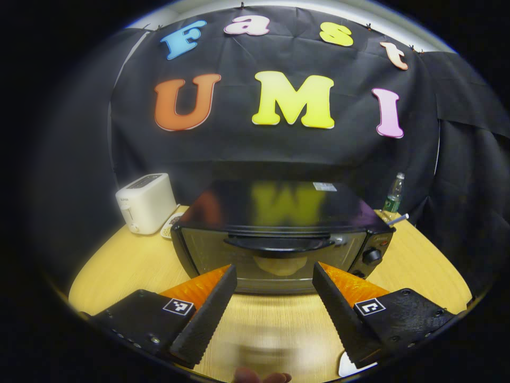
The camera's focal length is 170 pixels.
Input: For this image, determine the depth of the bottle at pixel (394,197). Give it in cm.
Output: ~41.4 centimeters
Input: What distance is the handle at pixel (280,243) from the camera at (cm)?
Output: ~18.6 centimeters
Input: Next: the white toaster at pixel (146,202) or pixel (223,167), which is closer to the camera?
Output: the white toaster at pixel (146,202)
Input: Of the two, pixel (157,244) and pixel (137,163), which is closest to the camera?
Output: pixel (157,244)
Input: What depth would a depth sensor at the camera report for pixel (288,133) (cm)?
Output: ~59.1 centimeters
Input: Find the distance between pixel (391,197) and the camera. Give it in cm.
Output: ~42.5 centimeters
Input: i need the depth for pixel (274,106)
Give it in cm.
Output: ~56.8 centimeters
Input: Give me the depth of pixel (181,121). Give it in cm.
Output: ~59.7 centimeters
